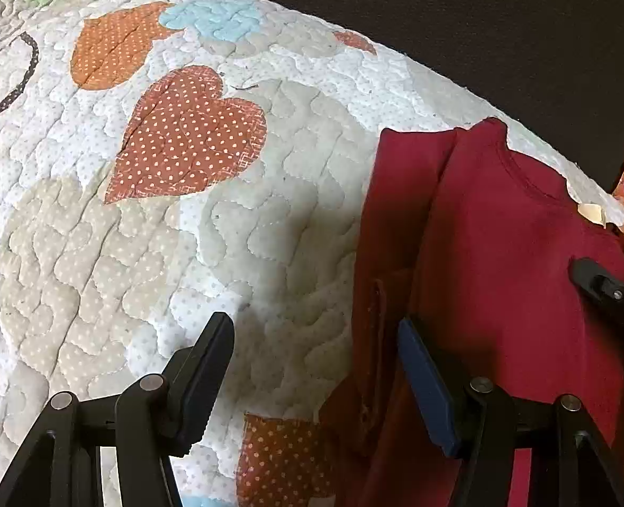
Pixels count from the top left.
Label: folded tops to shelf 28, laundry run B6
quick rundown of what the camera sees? A dark red garment, probably a shirt, is on a pale quilt with orange and blue patches, some of them heart-shaped. Black gripper fingers show along the bottom, and another black gripper-like part pokes in at the right edge. The area behind, at the top right, is dark.
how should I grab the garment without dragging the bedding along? Pinch a raised fold or edge of the garment lightly and lift straight up, keeping the fingertips off the fabric below.
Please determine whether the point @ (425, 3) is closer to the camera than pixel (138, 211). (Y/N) N
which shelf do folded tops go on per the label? They go on shelf 28.
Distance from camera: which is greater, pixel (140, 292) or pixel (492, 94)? pixel (492, 94)
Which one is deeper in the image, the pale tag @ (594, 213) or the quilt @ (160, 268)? pale tag
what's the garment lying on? It's lying on a stitched patchwork quilt.
